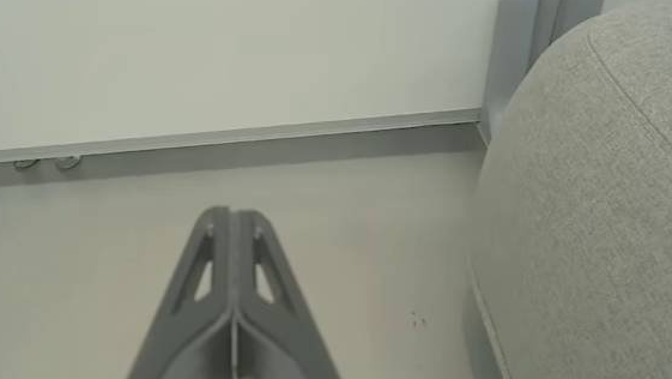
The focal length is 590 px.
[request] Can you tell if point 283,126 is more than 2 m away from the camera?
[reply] no
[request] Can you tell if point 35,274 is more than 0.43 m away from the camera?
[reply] yes
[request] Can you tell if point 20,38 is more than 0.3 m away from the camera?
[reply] yes
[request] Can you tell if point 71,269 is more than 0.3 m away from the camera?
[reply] yes
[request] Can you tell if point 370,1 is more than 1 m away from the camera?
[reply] no
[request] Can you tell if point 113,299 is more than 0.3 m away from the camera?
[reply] yes
